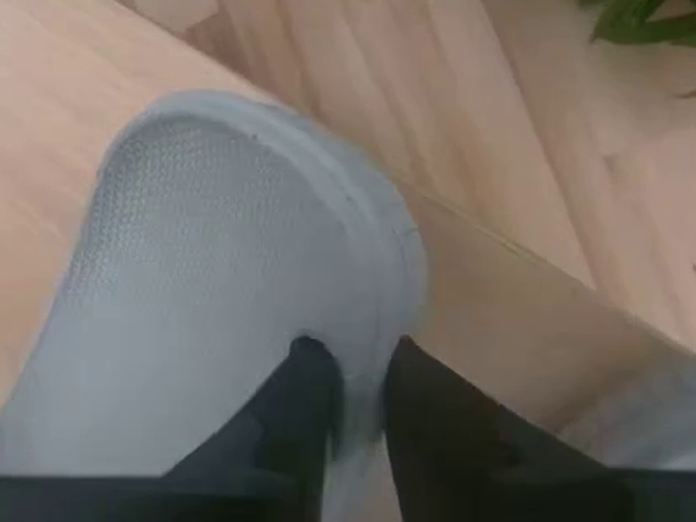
Distance from the spot at pixel (546, 187) to the spot at pixel (265, 255) in inches? No need to be exact. Tell me briefly. -> That's roughly 8in.
Tell me the distance between the camera and the spot at pixel (287, 17). Give it in inches. No need to be exact. Tell me briefly. -> I'd say 11in.
Is the spot at pixel (546, 187) more than 5.6in from where the picture was taken? -> Yep
distance from camera to the spot at pixel (126, 451) in inches? No need to be exact. Tell me briefly. -> About 5in.
Is the spot at pixel (77, 17) or the spot at pixel (265, 255) the nearer one? Tell me briefly. -> The spot at pixel (265, 255), it seems.
